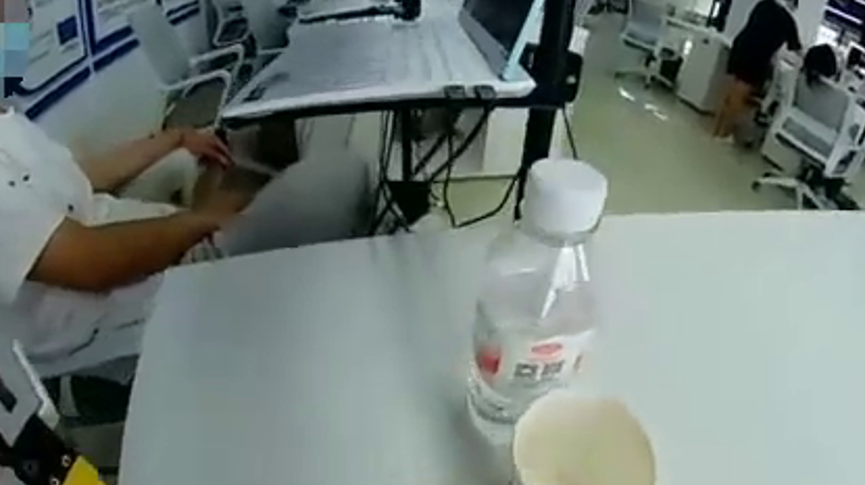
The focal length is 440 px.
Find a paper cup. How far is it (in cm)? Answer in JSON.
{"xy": [578, 444], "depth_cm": 20.4}
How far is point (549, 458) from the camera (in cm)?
19.2
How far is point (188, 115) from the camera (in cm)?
144.3
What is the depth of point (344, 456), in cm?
25.3
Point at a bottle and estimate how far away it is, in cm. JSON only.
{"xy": [536, 294], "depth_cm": 18.5}
